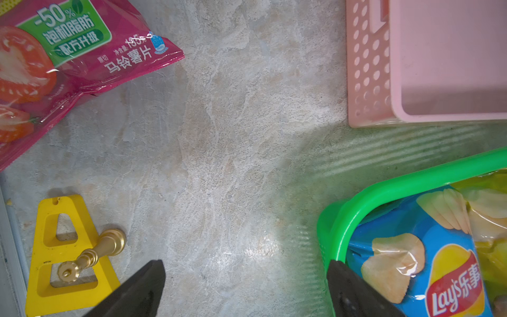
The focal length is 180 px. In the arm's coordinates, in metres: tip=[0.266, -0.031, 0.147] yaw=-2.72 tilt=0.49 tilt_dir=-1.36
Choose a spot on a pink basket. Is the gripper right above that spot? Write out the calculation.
Pink basket: at (426, 51)
Spot straight below the gripper: (236, 206)
Gap right in the picture ~ 0.261 m
Gap up in the picture ~ 0.196 m
Picture right, in the arm's axes = (cos(yaw), sin(yaw)) = (cos(-2.72), sin(-2.72)) = (-0.912, -0.409)
Picture up, in the arm's axes = (-sin(yaw), cos(yaw)) = (0.409, -0.912)
Move = gap right * picture right + gap up * picture up = 0.261 * (-0.912, -0.409) + 0.196 * (0.409, -0.912) = (-0.158, -0.286) m
New position = tip + move = (0.266, -0.031) + (-0.158, -0.286) = (0.108, -0.317) m
Distance to move = sqrt((-0.158)**2 + (-0.286)**2) = 0.327 m
Lined up (within 0.02 m)? 0.327 >= 0.02, so no
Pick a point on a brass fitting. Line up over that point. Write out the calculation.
Brass fitting: at (109, 246)
Spot straight below the gripper: (236, 206)
Gap right in the picture ~ -0.142 m
Gap up in the picture ~ -0.034 m
Picture right, in the arm's axes = (cos(yaw), sin(yaw)) = (cos(-2.72), sin(-2.72)) = (-0.912, -0.409)
Picture up, in the arm's axes = (-sin(yaw), cos(yaw)) = (0.409, -0.912)
Move = gap right * picture right + gap up * picture up = -0.142 * (-0.912, -0.409) + (-0.034) * (0.409, -0.912) = (0.116, 0.089) m
New position = tip + move = (0.266, -0.031) + (0.116, 0.089) = (0.382, 0.058) m
Distance to move = sqrt(0.116**2 + 0.089**2) = 0.146 m
Lined up to begin with (within 0.02 m)? 0.146 >= 0.02, so no
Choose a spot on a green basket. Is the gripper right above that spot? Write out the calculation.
Green basket: at (340, 218)
Spot straight below the gripper: (236, 206)
Gap right in the picture ~ 0.083 m
Gap up in the picture ~ 0.009 m, ignoring height (the point only appears below the landing spot because of the viewpoint)
Picture right, in the arm's axes = (cos(yaw), sin(yaw)) = (cos(-2.72), sin(-2.72)) = (-0.912, -0.409)
Picture up, in the arm's axes = (-sin(yaw), cos(yaw)) = (0.409, -0.912)
Move = gap right * picture right + gap up * picture up = 0.083 * (-0.912, -0.409) + 0.009 * (0.409, -0.912) = (-0.072, -0.042) m
New position = tip + move = (0.266, -0.031) + (-0.072, -0.042) = (0.194, -0.073) m
Distance to move = sqrt((-0.072)**2 + (-0.042)**2) = 0.083 m
Lined up (within 0.02 m)? 0.083 >= 0.02, so no
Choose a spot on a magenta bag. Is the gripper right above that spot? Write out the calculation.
Magenta bag: at (76, 46)
Spot straight below the gripper: (236, 206)
Gap right in the picture ~ -0.141 m
Gap up in the picture ~ 0.148 m
Picture right, in the arm's axes = (cos(yaw), sin(yaw)) = (cos(-2.72), sin(-2.72)) = (-0.912, -0.409)
Picture up, in the arm's axes = (-sin(yaw), cos(yaw)) = (0.409, -0.912)
Move = gap right * picture right + gap up * picture up = -0.141 * (-0.912, -0.409) + 0.148 * (0.409, -0.912) = (0.189, -0.077) m
New position = tip + move = (0.266, -0.031) + (0.189, -0.077) = (0.455, -0.108) m
Distance to move = sqrt(0.189**2 + (-0.077)**2) = 0.204 m
Lined up (within 0.02 m)? 0.204 >= 0.02, so no
